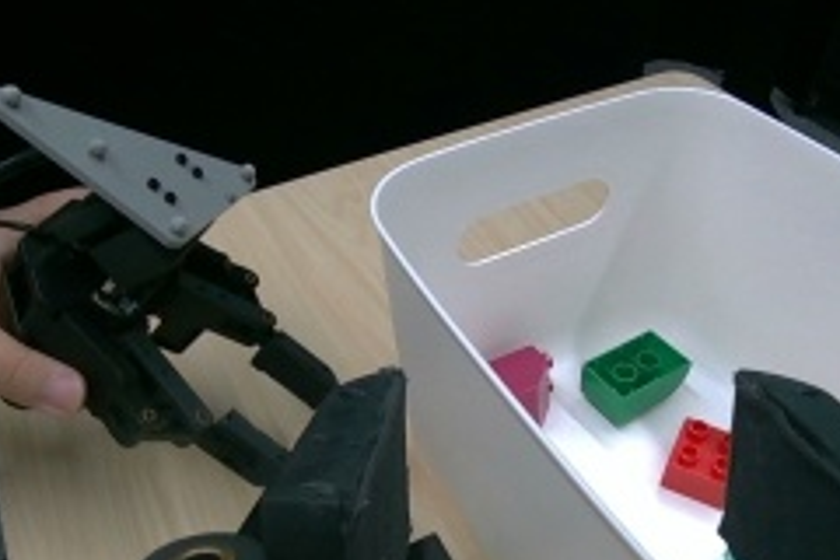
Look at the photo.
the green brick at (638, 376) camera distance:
15.4 in
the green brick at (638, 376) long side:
2.1 in
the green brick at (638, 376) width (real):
1.5 in
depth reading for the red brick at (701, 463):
14.0 in
